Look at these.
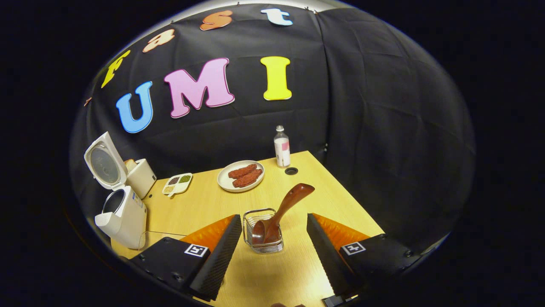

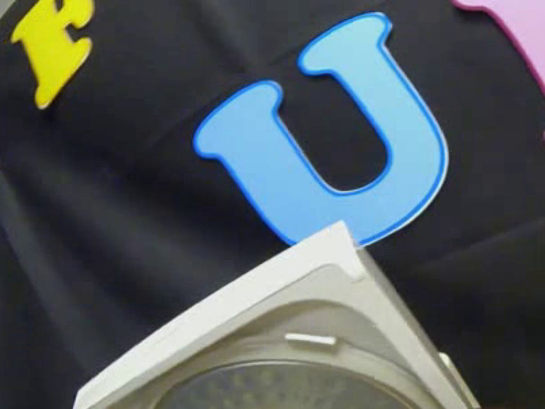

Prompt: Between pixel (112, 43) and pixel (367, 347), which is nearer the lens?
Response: Pixel (367, 347).

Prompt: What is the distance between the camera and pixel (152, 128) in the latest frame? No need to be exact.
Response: 69 cm.

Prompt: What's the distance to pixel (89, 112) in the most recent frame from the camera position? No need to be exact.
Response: 75 cm.

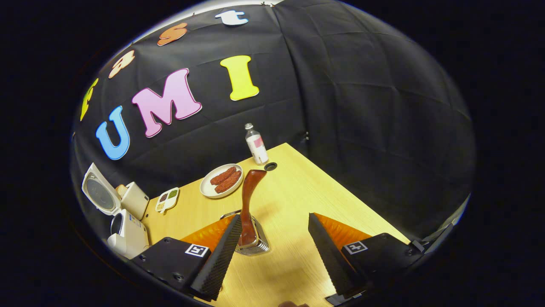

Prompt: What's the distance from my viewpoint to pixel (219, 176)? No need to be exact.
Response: 57 cm.

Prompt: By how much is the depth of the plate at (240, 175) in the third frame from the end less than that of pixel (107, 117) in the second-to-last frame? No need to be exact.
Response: 16 cm.

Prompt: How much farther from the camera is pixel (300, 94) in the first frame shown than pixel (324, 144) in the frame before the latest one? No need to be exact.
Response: 17 cm.

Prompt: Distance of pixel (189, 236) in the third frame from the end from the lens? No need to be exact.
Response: 8 cm.

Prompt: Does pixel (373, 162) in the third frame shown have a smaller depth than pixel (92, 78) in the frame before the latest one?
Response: Yes.

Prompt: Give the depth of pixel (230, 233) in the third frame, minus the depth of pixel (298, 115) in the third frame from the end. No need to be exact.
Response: -69 cm.

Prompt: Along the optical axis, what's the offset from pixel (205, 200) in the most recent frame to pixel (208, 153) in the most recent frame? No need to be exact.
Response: 22 cm.

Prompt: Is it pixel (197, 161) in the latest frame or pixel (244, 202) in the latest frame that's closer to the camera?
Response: Pixel (244, 202) in the latest frame.

